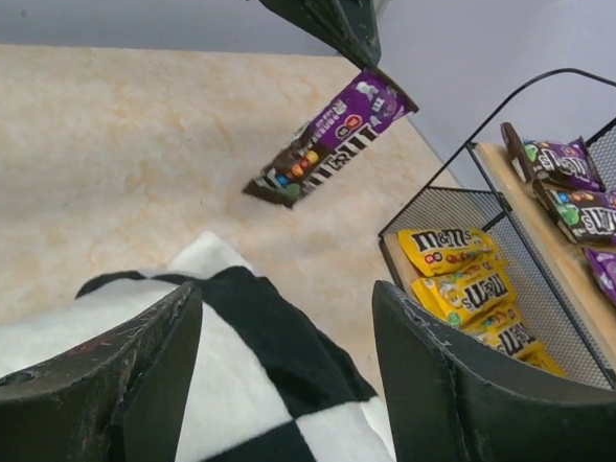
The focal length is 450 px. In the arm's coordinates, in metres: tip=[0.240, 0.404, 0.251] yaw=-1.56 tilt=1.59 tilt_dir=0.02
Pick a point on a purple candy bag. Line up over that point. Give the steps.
Purple candy bag: at (371, 104)
Going straight down, the gripper lands at: (220, 384)
Offset right in the picture ≈ 0.067 m
Offset up in the picture ≈ 0.180 m
Picture right, in the arm's axes = (cos(yaw), sin(yaw)) = (cos(-1.56), sin(-1.56)) = (0.011, -1.000)
Picture up, in the arm's axes = (-sin(yaw), cos(yaw)) = (1.000, 0.011)
Move = offset right · picture right + offset up · picture up = 0.067 · (0.011, -1.000) + 0.180 · (1.000, 0.011) = (0.181, -0.065) m
Target = tip + move = (0.240, 0.404) + (0.181, -0.065) = (0.421, 0.339) m
Distance to move = √(0.181² + (-0.065)²) = 0.192 m
Already lined up (within 0.02 m)? 0.192 ≥ 0.02, so no
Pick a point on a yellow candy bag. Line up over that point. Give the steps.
Yellow candy bag: at (441, 250)
Going straight down, the gripper lands at: (220, 384)
Offset right in the picture ≈ 0.259 m
Offset up in the picture ≈ 0.237 m
Picture right, in the arm's axes = (cos(yaw), sin(yaw)) = (cos(-1.56), sin(-1.56)) = (0.011, -1.000)
Picture up, in the arm's axes = (-sin(yaw), cos(yaw)) = (1.000, 0.011)
Move = offset right · picture right + offset up · picture up = 0.259 · (0.011, -1.000) + 0.237 · (1.000, 0.011) = (0.240, -0.256) m
Target = tip + move = (0.240, 0.404) + (0.240, -0.256) = (0.480, 0.148) m
Distance to move = √(0.240² + (-0.256)²) = 0.351 m
Already lined up (within 0.02 m)? 0.351 ≥ 0.02, so no
